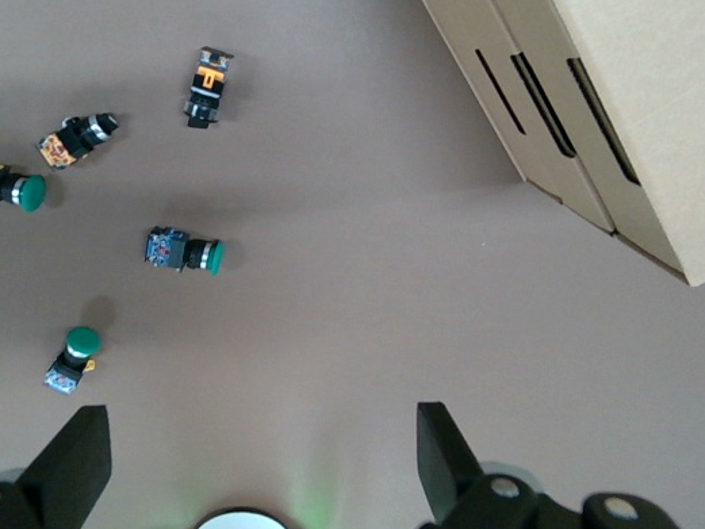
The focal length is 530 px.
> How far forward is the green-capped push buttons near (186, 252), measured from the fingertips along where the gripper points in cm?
39.4
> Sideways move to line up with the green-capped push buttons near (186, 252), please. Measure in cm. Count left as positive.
10.4
